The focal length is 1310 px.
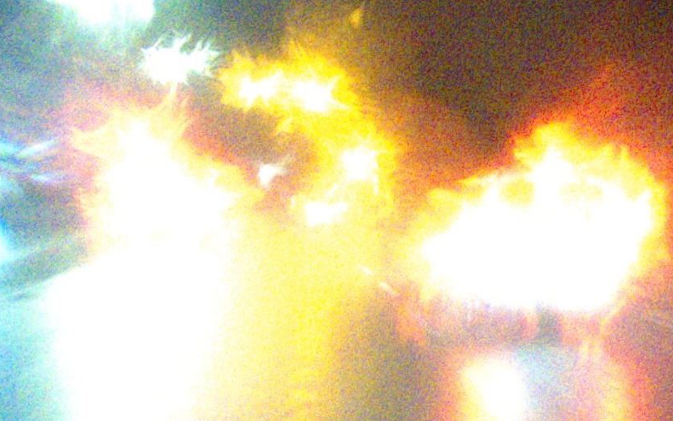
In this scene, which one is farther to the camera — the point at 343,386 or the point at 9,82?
the point at 9,82

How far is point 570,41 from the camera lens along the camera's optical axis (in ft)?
141

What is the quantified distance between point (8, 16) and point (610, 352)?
39.2 ft

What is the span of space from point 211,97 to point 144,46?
3.32 meters

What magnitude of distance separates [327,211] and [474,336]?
115ft

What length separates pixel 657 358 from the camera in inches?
558

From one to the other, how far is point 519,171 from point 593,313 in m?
1.68

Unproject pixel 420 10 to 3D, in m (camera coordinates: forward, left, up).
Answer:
(62.55, -4.00, 9.06)

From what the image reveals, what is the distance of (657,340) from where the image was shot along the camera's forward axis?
14.3 m

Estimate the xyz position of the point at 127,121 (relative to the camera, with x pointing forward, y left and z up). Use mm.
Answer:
(54065, 8577, 3479)

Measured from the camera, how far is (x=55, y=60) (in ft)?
71.6

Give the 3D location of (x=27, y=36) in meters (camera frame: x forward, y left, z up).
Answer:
(21.73, 5.09, 2.73)

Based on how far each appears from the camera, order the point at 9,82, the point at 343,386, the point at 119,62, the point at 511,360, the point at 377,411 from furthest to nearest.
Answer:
1. the point at 119,62
2. the point at 9,82
3. the point at 511,360
4. the point at 343,386
5. the point at 377,411

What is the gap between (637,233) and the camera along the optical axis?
1445 centimetres

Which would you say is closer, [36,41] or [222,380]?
[222,380]

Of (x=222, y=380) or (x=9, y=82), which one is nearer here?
(x=222, y=380)

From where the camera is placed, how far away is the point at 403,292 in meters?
14.6

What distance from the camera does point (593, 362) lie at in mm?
14286

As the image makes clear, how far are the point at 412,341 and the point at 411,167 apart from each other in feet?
5.98

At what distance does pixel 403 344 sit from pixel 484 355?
90cm

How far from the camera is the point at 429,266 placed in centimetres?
1446

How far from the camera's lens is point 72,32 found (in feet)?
71.5

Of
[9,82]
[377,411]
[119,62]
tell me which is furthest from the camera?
[119,62]
